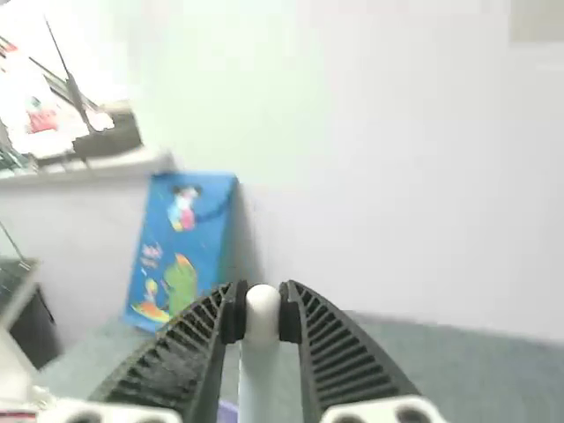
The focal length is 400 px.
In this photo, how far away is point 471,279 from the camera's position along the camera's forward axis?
50.7 cm

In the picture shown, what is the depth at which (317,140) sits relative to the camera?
55.4cm

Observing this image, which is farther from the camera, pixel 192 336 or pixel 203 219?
pixel 203 219

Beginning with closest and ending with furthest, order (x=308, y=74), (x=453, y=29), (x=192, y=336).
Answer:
1. (x=192, y=336)
2. (x=453, y=29)
3. (x=308, y=74)

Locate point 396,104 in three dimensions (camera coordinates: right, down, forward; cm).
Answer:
(12.9, -13.1, 48.4)

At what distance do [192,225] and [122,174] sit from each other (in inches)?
10.19

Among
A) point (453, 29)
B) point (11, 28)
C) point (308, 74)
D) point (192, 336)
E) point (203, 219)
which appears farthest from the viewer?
point (11, 28)

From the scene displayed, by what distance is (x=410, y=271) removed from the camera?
1.793 feet

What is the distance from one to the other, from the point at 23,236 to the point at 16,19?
0.594m

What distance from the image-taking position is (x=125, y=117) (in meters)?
0.835

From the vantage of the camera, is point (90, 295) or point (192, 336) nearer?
point (192, 336)

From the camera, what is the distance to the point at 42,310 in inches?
50.36

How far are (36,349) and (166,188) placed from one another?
109.3 cm

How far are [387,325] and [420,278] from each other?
8.6 cm

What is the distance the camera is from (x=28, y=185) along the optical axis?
1.044m

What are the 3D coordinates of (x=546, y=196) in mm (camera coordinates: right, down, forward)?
(281, -18, 437)

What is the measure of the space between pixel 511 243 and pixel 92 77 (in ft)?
2.757

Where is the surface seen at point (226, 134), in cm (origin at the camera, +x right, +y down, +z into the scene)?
(-10.1, -12.3, 63.0)

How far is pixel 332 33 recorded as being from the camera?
1.618 feet

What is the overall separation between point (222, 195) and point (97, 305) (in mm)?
653

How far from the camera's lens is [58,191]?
0.978m

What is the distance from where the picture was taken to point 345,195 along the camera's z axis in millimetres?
559
